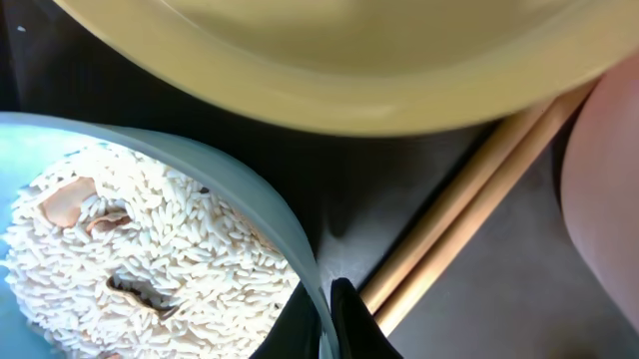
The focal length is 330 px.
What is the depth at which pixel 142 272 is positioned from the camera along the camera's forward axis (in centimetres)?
10.7

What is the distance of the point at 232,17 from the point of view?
0.264 ft

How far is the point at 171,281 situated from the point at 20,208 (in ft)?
0.172

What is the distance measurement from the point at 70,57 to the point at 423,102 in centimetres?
9.6

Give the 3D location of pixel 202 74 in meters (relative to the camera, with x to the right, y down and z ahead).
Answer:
(-0.028, -0.025, 0.075)

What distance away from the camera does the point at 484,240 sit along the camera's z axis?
0.357ft

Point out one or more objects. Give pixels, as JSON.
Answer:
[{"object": "light blue bowl", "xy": [262, 203]}]

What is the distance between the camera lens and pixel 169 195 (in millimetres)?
99

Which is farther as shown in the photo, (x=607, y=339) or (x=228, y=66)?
(x=607, y=339)

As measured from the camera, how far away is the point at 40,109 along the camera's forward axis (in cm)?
9.3

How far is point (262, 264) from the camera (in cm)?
10.4

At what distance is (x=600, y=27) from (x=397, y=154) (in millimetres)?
55

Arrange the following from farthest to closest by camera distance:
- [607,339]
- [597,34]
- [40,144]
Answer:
[607,339], [40,144], [597,34]

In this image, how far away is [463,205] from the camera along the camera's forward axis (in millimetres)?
101

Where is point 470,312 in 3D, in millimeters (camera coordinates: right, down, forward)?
(55, 49, 120)

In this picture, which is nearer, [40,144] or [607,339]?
[40,144]

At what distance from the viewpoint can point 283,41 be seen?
83 mm

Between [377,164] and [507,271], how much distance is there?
6.2 centimetres
